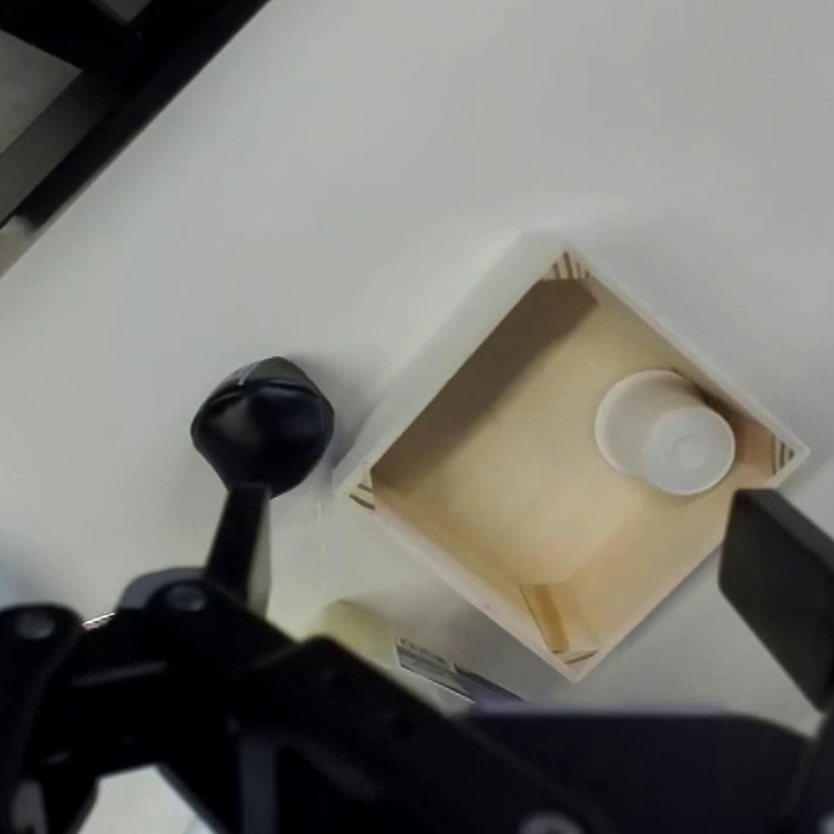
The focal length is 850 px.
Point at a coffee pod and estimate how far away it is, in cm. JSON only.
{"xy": [664, 431], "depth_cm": 34.1}
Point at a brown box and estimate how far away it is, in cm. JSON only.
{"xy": [513, 463], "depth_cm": 39.6}
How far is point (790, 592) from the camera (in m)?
0.137
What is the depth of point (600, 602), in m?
0.374
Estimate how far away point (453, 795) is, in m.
0.073
